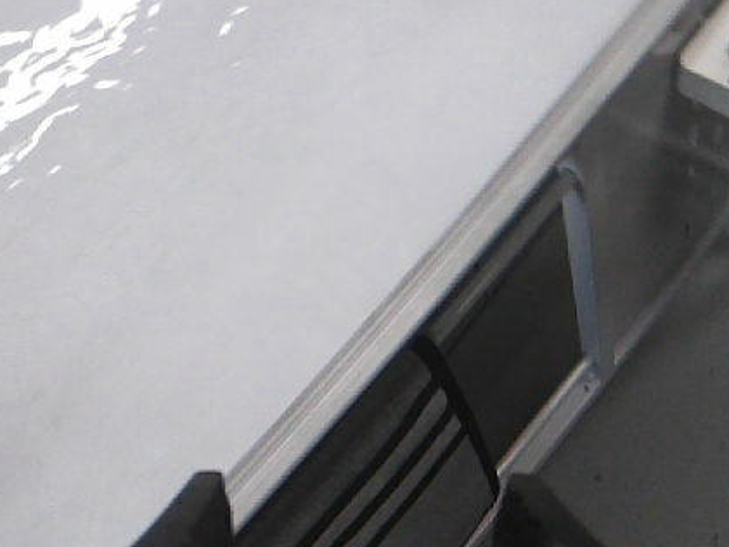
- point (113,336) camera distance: 309 mm.
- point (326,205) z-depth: 339 mm.
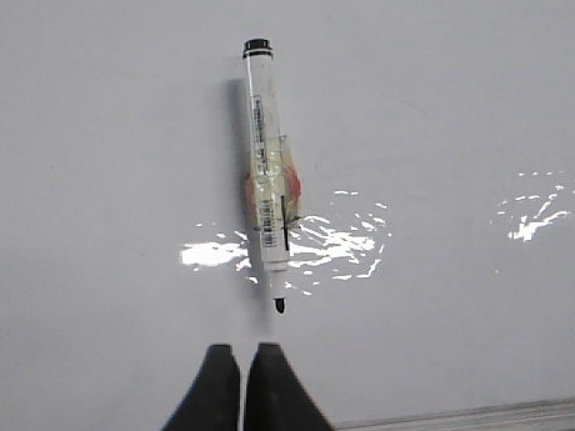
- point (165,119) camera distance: 319 mm.
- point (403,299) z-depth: 342 mm.
